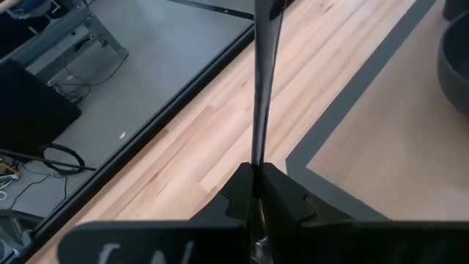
What lateral offset separates the dark cup near (453, 53) from the gripper's fingertips?
(1) 218 millimetres to the right
(2) 218 millimetres to the left
(1) 218 millimetres to the right
What's the forward offset of the dark cup near (453, 53) from the fingertips along the tool axis?
(1) 113 millimetres
(2) 248 millimetres
(3) 167 millimetres
(4) 367 millimetres
(3) 167 millimetres
Up or down, going by the wrist camera, to point the end effector at the dark cup near (453, 53)?
(1) up
(2) down
(1) up
